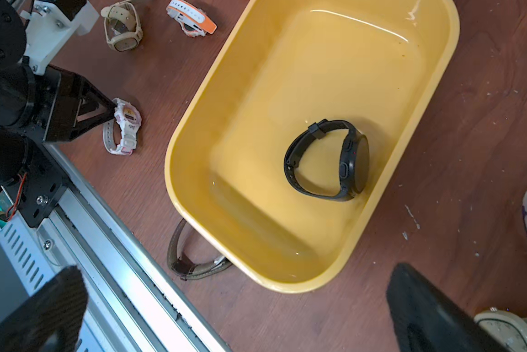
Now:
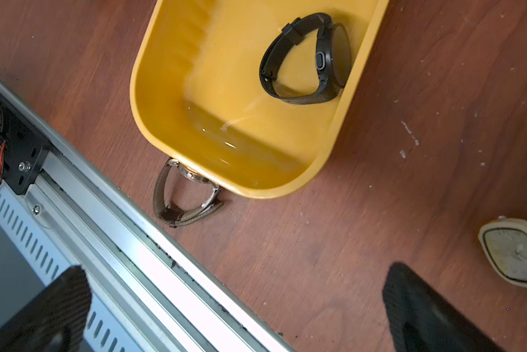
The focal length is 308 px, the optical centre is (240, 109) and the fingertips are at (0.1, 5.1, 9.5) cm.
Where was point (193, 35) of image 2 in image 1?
[227, 110]
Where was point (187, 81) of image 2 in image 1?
[214, 151]
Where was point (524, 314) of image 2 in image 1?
out of view
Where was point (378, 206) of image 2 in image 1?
[380, 283]
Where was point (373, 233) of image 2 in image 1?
[375, 309]
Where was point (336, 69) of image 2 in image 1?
[356, 176]
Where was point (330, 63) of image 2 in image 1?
[352, 171]
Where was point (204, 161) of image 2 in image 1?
[223, 237]
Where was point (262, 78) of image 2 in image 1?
[285, 167]
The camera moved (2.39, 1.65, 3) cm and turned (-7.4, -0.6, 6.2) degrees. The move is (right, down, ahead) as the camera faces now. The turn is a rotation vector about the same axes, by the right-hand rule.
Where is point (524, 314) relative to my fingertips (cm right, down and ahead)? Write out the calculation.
Match in image 1: out of view, so can't triangulate
Estimated depth ≈ 18.7 cm
Right of the camera ≈ 17.3 cm
Down from the camera ≈ 11.6 cm
Offset = (right, down, depth) - fingertips = (17.3, 11.6, 18.7) - (0.1, 5.1, 9.5) = (17.2, 6.5, 9.2) cm
Between the fingers? no
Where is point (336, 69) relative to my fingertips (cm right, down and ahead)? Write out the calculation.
Match in image 1: (356, 176)
Lens distortion: small, but non-square pixels can throw off triangulation
Estimated depth ≈ 21.6 cm
Right of the camera ≈ 6.7 cm
Down from the camera ≈ -2.6 cm
Offset = (right, down, depth) - fingertips = (6.7, -2.6, 21.6) - (0.1, 5.1, 9.5) = (6.6, -7.7, 12.1) cm
Between the fingers? no
